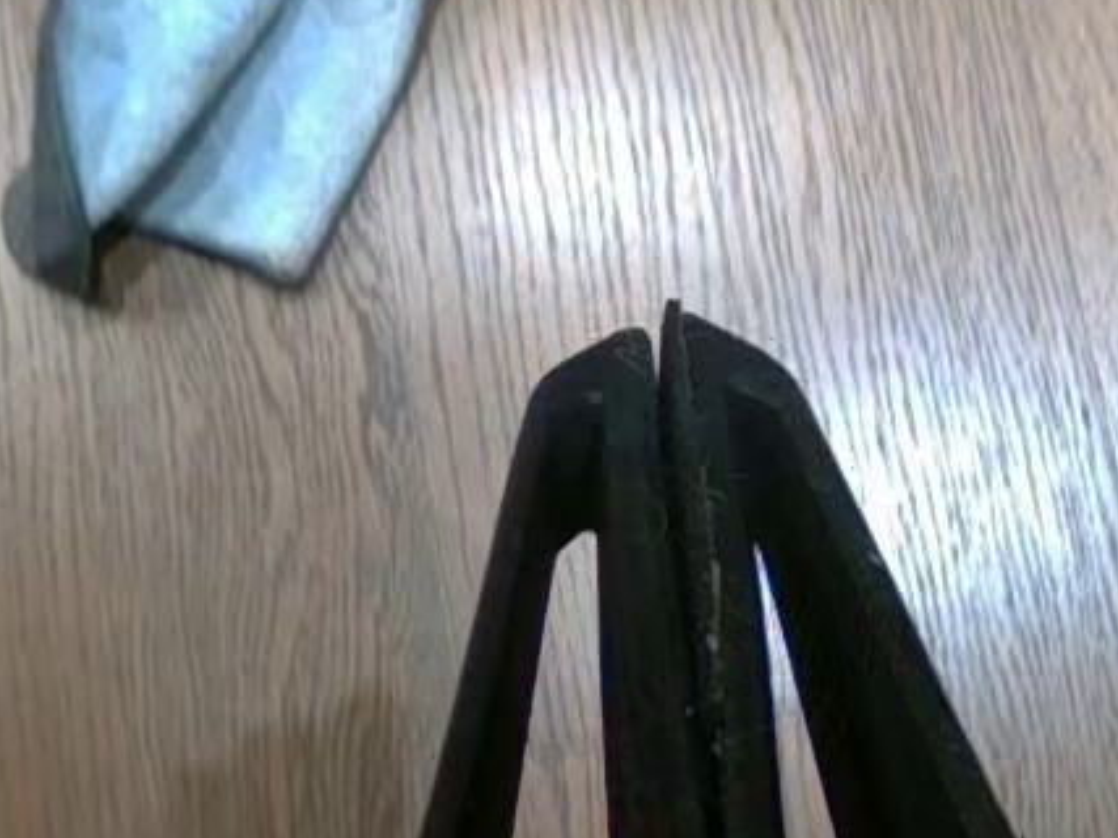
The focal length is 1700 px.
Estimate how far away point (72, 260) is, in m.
0.62
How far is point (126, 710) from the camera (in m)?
0.62
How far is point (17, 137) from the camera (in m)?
0.65
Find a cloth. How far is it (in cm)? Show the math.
Position in the image: (234, 17)
Edge pixels: (44, 28), (400, 87)
Apparent span = √((400 − 44)² + (87 − 28)²) = 361 px
Physical span ≈ 12.8 cm
Depth = focal length × physical span ÷ apparent span = 1700 × 12.8 ÷ 361 = 60.3 cm
